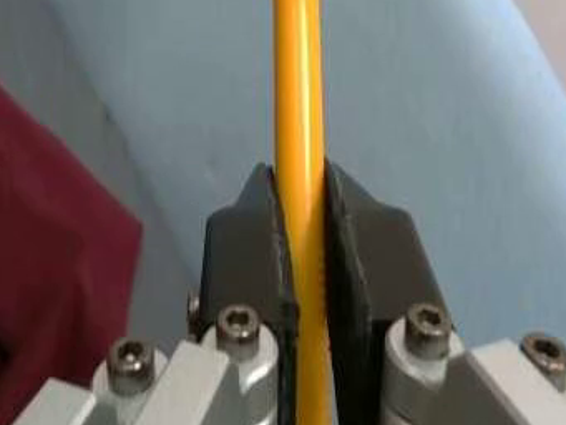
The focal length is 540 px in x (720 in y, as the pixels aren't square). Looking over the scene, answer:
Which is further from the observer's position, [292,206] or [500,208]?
[500,208]

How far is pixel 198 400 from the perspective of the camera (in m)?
0.070

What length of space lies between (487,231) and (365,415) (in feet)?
1.392

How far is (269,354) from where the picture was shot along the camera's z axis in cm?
8.3

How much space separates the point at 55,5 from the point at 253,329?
627mm

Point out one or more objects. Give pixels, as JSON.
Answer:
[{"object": "hanger", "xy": [297, 55]}]

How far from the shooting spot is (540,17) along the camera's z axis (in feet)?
1.861

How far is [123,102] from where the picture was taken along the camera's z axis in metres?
0.603

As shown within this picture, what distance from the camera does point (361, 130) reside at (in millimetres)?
515

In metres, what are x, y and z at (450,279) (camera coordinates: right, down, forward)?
(0.152, 0.046, 0.502)

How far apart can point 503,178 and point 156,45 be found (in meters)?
0.361

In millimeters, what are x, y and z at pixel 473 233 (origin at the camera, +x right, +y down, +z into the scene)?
(169, 14, 490)

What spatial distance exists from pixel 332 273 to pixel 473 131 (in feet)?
1.338

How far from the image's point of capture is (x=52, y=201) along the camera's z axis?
356mm

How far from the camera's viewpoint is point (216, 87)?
0.559m

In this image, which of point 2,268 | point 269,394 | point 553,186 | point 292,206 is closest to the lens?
point 269,394

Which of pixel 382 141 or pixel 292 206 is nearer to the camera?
pixel 292 206

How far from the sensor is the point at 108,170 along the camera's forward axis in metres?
0.561
